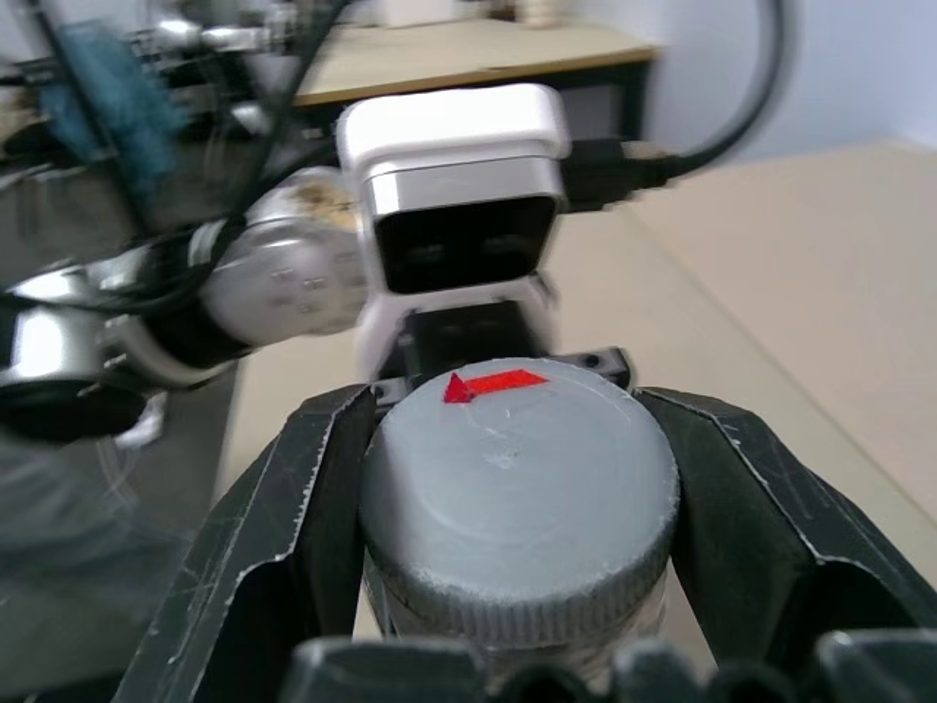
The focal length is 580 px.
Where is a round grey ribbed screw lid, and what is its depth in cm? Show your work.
Position in the image: (519, 508)
Endpoints: (364, 489), (675, 516)
Span in pixels = sqrt((675 - 364)^2 + (516 - 489)^2) = 312 px
Real span ≈ 4.3 cm
Depth = focal length * real span / span in pixels = 580 * 4.3 / 312 = 8.0 cm
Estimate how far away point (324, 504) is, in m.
0.067
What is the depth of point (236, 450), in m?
0.371
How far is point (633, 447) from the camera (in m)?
0.084
